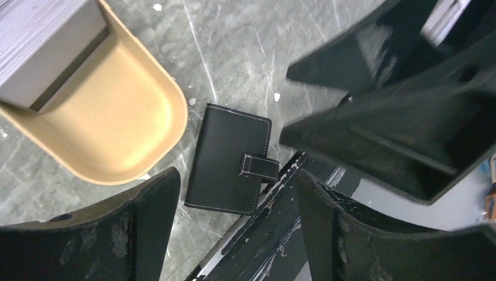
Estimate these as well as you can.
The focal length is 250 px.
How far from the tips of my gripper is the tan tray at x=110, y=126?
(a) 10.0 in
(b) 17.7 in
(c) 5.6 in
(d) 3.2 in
c
